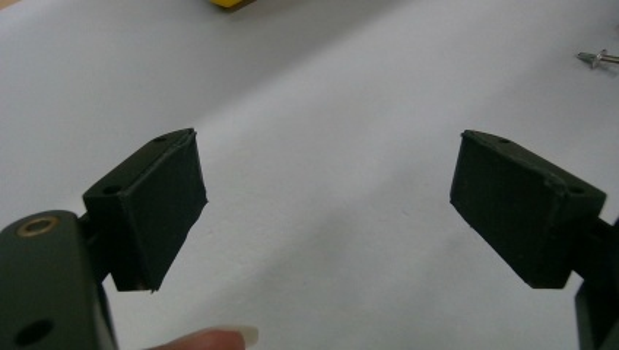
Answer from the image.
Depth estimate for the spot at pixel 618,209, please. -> It's roughly 133 mm from the lens.
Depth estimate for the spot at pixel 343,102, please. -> It's roughly 178 mm from the lens.
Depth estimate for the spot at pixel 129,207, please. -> It's roughly 66 mm from the lens.
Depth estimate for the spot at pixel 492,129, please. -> It's roughly 157 mm from the lens.
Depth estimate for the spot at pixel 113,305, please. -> It's roughly 144 mm from the lens.
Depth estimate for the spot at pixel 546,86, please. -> It's roughly 164 mm from the lens.
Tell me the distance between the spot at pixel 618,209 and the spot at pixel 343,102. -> 132 mm
